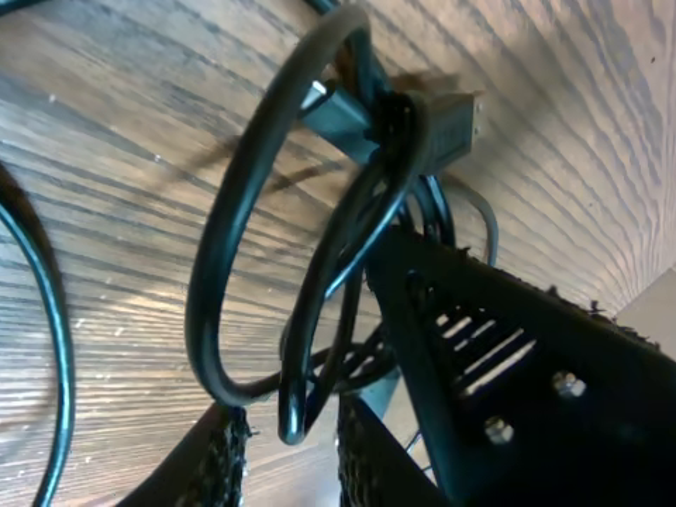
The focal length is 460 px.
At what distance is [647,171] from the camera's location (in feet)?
1.042

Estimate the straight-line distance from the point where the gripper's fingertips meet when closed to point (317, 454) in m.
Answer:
0.253

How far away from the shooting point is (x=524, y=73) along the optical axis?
0.514ft

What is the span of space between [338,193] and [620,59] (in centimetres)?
13.5

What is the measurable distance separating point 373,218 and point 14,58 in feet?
0.244

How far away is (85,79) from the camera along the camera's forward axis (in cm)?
7.7

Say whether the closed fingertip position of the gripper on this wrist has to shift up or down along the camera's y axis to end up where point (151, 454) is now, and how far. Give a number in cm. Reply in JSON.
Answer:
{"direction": "down", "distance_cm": 5.0}

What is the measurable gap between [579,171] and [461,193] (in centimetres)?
9.8

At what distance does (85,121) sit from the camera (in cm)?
8.1

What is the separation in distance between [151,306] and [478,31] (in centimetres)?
11.8

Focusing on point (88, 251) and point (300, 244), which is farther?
point (300, 244)

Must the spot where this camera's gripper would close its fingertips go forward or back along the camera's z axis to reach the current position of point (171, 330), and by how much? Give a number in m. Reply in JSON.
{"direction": "forward", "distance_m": 0.042}

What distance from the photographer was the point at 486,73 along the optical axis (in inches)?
5.68

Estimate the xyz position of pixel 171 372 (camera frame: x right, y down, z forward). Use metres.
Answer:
(-0.057, 0.041, 0.152)

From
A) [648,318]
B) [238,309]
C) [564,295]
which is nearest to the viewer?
[238,309]

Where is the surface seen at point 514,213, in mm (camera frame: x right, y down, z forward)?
(86, -20, 234)

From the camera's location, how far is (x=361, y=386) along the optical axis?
144 mm

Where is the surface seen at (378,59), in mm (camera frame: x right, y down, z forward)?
(9, -47, 112)

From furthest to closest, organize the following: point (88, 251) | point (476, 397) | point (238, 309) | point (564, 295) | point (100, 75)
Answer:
1. point (564, 295)
2. point (238, 309)
3. point (476, 397)
4. point (88, 251)
5. point (100, 75)

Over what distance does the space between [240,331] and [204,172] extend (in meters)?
0.072

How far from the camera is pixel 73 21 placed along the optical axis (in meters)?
0.070

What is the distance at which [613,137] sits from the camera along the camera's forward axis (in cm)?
24.2

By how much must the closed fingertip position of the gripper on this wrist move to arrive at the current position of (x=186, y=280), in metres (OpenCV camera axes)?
(-0.033, -0.026, 0.032)

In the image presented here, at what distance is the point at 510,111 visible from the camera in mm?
168

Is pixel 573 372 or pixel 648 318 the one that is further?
pixel 648 318

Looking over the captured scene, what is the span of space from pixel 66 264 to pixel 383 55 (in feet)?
0.297

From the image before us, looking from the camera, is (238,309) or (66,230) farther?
(238,309)
